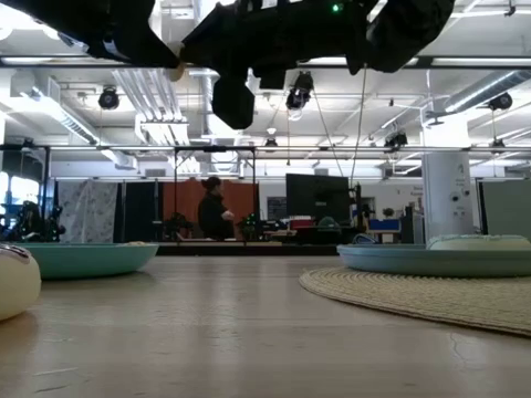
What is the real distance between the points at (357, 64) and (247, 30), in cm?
11.6
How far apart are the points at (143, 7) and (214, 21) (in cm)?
11.1
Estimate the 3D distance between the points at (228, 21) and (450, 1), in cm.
21.6
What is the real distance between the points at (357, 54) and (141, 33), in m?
0.197
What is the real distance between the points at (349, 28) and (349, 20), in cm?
0.6
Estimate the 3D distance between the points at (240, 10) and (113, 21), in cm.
14.6
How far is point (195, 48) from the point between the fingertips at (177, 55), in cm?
4.3
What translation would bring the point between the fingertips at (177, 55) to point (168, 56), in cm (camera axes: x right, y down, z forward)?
-0.5, 1.7, -4.0
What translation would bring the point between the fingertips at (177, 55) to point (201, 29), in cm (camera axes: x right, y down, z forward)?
3.2, -1.5, -3.8
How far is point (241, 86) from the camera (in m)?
0.375
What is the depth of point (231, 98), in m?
0.367
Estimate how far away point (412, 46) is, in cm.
33.6
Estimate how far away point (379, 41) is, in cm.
35.0
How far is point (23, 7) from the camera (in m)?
0.323
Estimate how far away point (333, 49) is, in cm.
35.0
